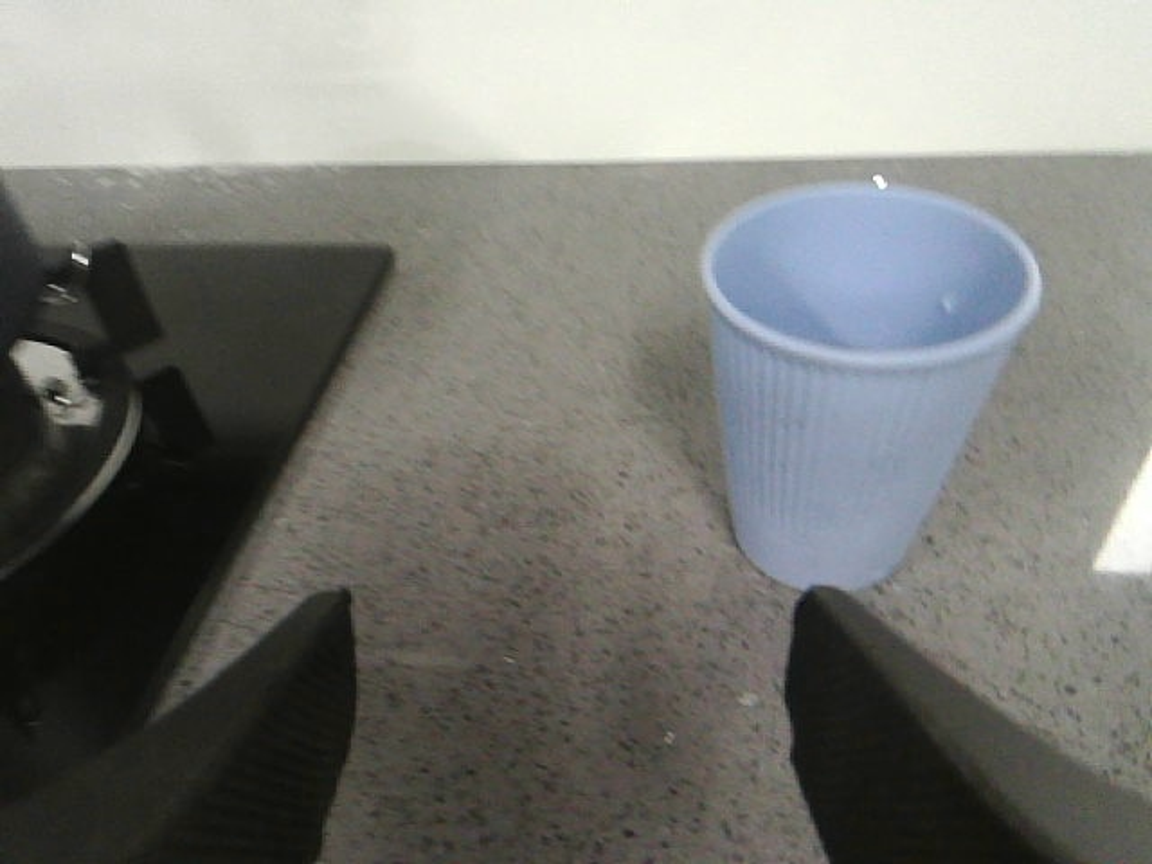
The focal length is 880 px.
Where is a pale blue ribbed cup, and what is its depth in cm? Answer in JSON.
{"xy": [873, 306], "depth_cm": 26.5}
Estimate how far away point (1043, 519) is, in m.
0.296
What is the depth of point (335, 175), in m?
0.518
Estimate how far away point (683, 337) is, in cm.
38.4
